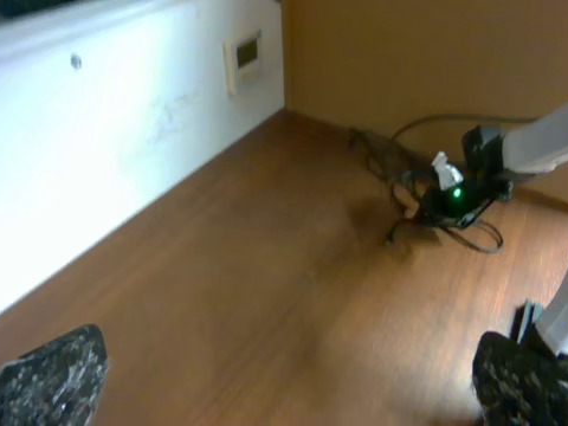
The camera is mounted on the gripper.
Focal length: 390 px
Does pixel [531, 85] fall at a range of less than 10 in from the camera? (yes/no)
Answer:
no
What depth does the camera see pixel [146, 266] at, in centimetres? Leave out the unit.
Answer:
73
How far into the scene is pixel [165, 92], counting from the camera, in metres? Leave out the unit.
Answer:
0.78
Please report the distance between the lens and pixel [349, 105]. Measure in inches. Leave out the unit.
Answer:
41
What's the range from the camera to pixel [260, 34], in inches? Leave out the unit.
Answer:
37
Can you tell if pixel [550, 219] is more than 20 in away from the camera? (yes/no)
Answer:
yes
